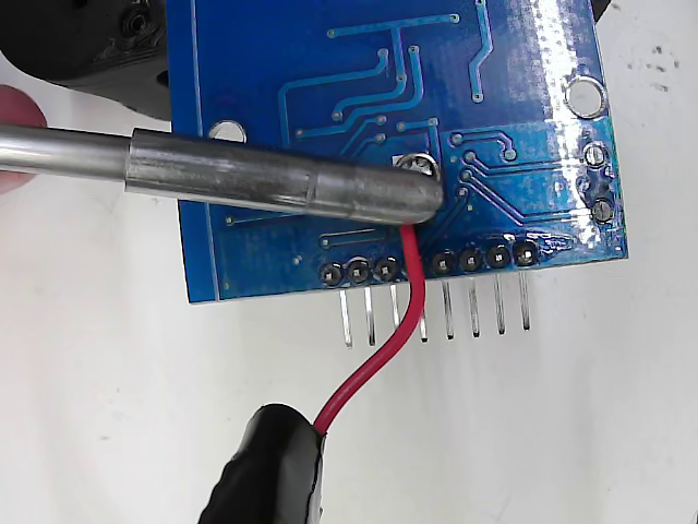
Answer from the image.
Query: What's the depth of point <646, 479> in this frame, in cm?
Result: About 21.7 cm.
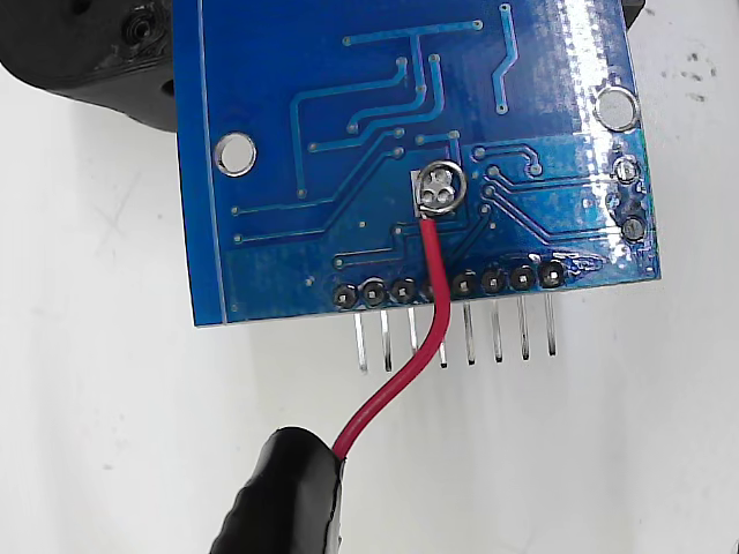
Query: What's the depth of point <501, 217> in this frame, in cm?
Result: About 14.0 cm.
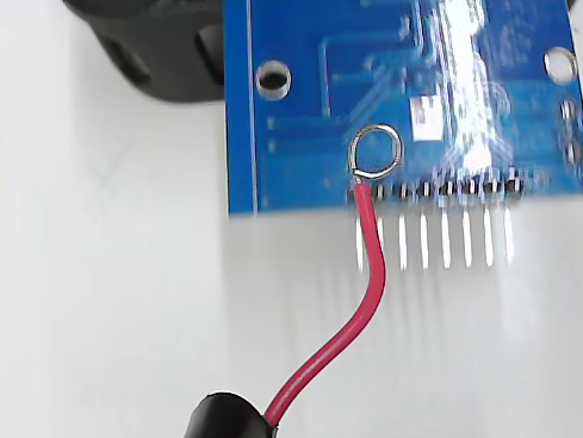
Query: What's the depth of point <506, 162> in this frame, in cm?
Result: About 18.7 cm.
